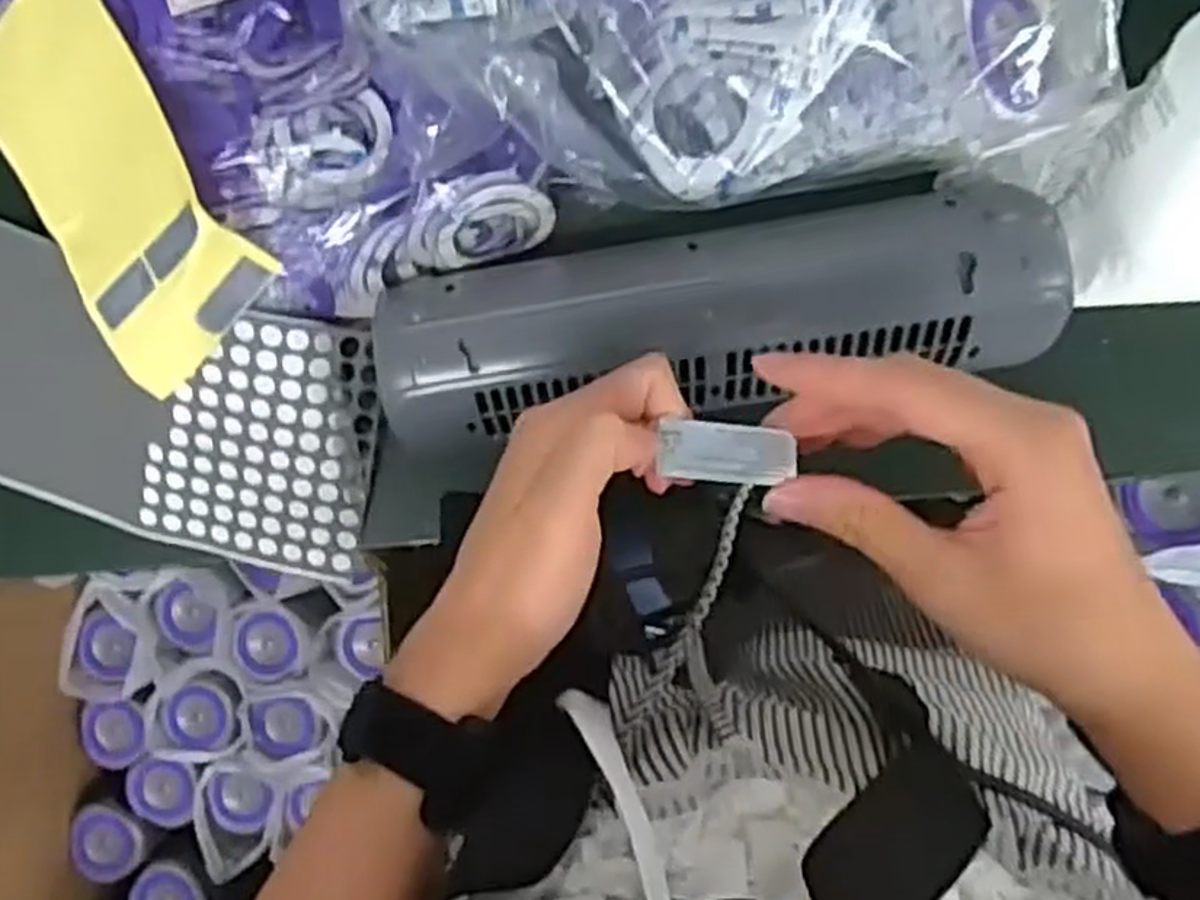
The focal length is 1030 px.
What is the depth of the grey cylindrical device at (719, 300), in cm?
48.8
